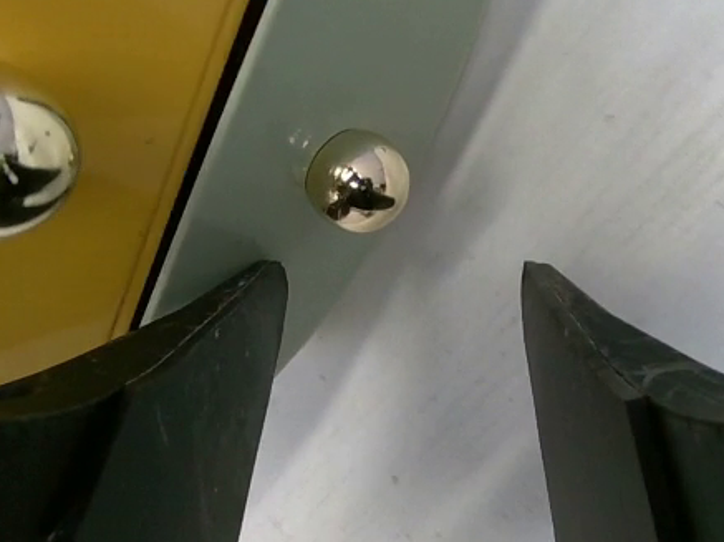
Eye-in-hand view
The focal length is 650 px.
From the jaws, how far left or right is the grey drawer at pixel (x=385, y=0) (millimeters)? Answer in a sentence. I need to move sideways to line up with the grey drawer, and the move is 3 millimeters left.
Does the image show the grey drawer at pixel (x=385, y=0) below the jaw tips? No.
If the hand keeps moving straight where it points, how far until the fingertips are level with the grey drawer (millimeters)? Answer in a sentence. In the gripper's forward direction, the gap from the tips to the grey drawer measures 34 millimeters.
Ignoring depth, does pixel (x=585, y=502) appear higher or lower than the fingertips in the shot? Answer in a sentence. In the shot, pixel (x=585, y=502) appears lower than the fingertips.
